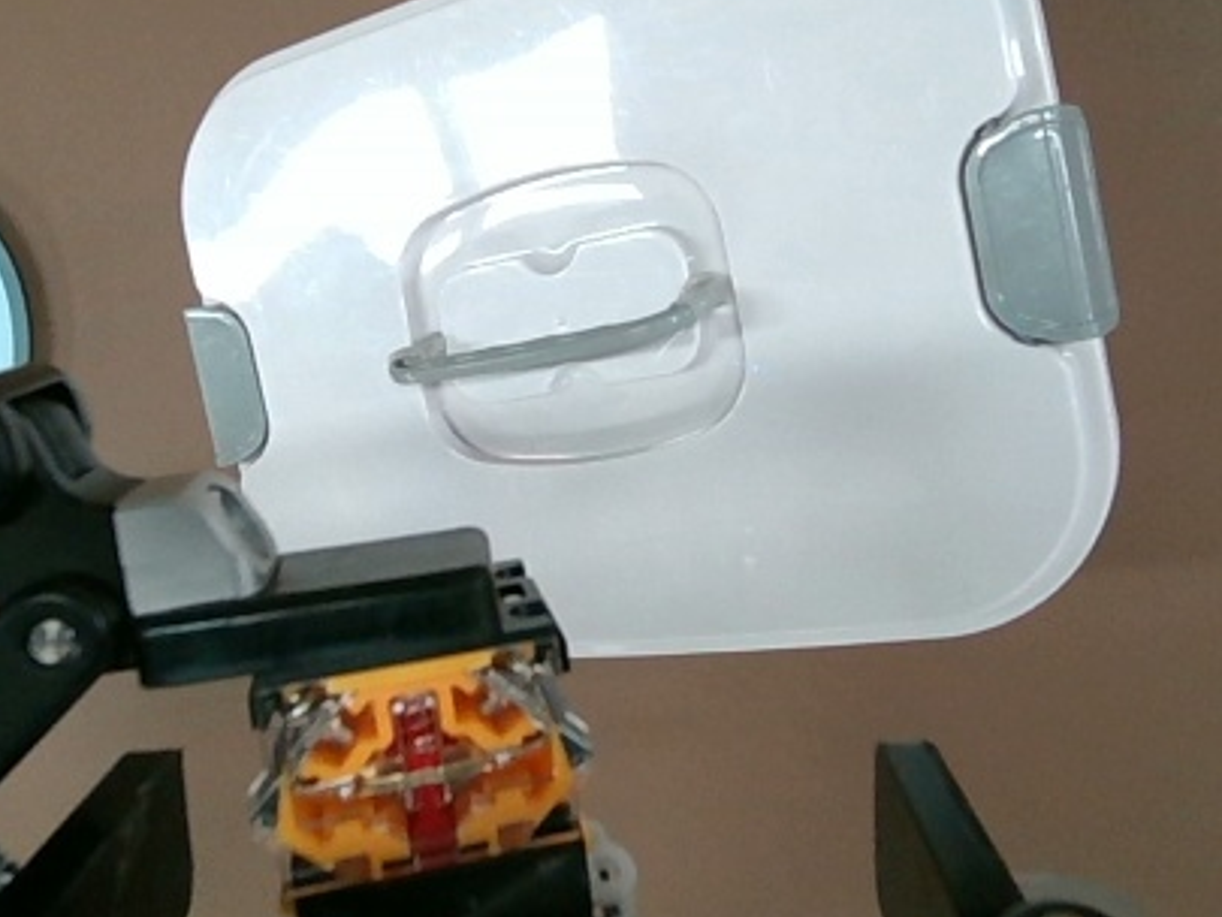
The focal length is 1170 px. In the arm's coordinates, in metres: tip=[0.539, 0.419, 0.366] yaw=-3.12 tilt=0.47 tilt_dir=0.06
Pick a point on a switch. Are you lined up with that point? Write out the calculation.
Switch: at (411, 779)
Spot straight below the gripper: (530, 767)
Error right in the image: about -0.012 m
Error up in the image: about 0.001 m
Image right, in the arm's axes = (cos(yaw), sin(yaw)) = (cos(-3.12), sin(-3.12)) = (-1.000, -0.022)
Image up, in the arm's axes = (-sin(yaw), cos(yaw)) = (0.022, -1.000)
Move = error right * image right + error up * image up = -0.012 * (-1.000, -0.022) + 0.001 * (0.022, -1.000) = (0.012, -0.001) m
Target = tip + move = (0.539, 0.419) + (0.012, -0.001) = (0.551, 0.418) m
Length of the move = sqrt(0.012^2 + (-0.001)^2) = 0.012 m
Lined up (within 0.02 m)? 0.012 < 0.02, so yes
